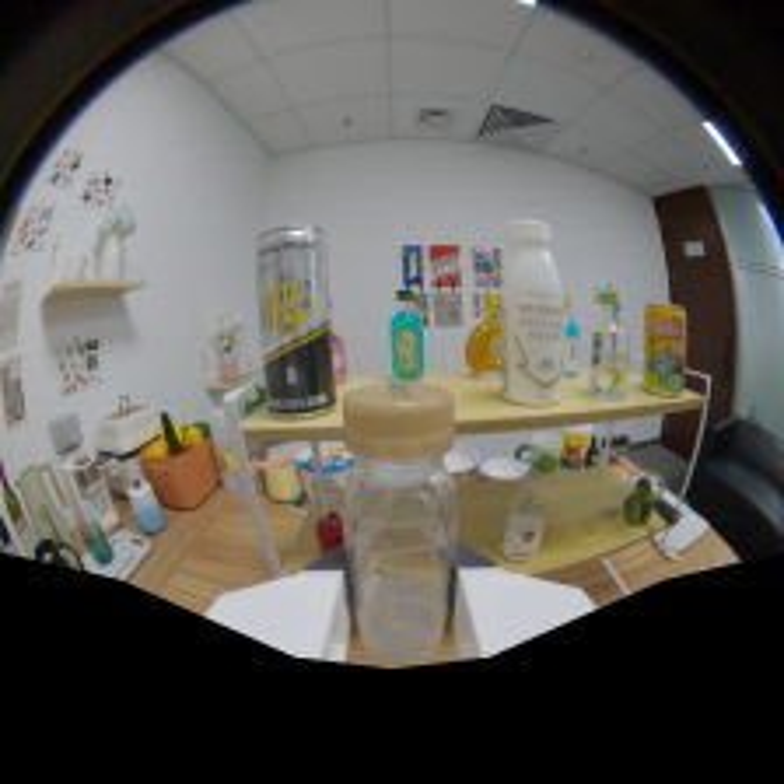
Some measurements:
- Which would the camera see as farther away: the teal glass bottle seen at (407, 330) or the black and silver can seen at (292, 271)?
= teal glass bottle
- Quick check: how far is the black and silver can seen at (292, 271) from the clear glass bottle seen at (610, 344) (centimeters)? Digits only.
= 25.8
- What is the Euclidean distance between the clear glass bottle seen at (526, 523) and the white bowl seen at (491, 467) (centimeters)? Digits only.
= 48.3
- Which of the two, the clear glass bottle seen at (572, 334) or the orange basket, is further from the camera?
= orange basket
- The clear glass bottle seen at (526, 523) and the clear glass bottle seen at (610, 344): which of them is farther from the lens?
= clear glass bottle seen at (526, 523)
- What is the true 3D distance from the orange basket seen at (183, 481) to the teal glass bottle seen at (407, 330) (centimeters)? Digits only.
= 62.1
